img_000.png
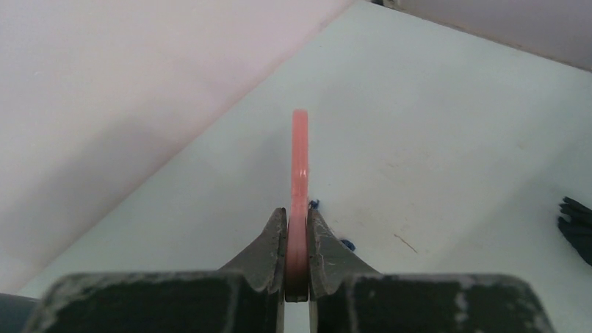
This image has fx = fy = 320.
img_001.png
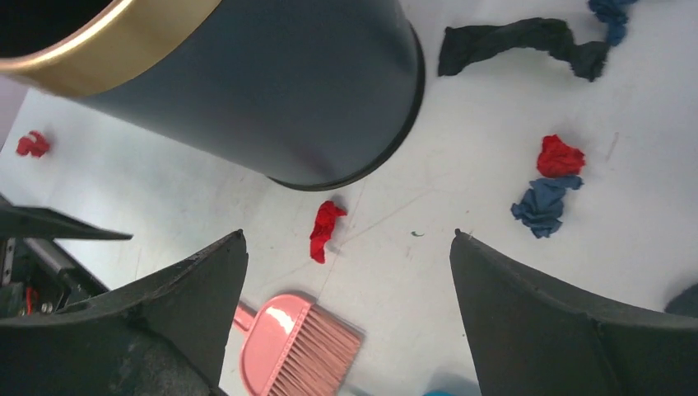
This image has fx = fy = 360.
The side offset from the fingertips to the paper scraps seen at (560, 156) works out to 174 millimeters to the right.
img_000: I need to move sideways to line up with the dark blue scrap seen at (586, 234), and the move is 204 millimeters to the right.
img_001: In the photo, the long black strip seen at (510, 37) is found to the right of the gripper.
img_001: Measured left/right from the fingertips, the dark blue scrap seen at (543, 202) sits 160 millimeters to the right.
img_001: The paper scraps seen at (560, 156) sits 292 millimeters from the camera.
